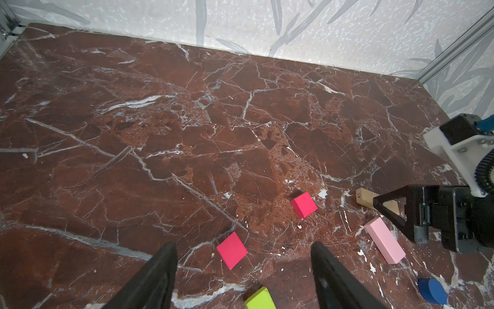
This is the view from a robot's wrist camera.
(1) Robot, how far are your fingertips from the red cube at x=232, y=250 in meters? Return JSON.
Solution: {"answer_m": 0.148}
